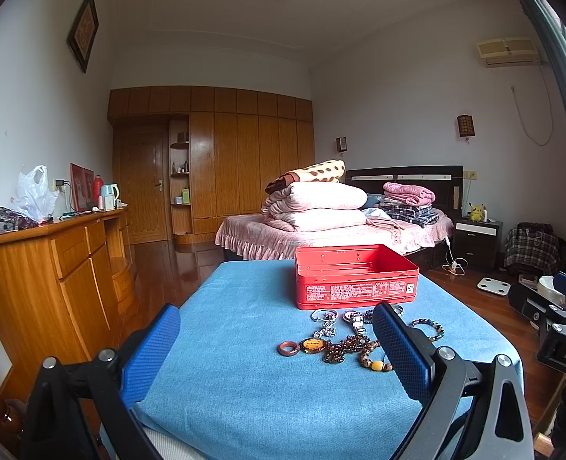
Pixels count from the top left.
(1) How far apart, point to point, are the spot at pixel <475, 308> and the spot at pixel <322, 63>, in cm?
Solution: ~458.5 centimeters
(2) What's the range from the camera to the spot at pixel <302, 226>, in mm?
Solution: ~1471 millimeters
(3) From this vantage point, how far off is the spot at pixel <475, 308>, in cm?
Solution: ~113.7 centimeters
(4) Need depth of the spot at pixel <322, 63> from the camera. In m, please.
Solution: ~3.753 meters
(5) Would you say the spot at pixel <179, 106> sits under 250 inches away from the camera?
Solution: yes
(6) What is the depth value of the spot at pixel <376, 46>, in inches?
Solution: ~103.8 inches
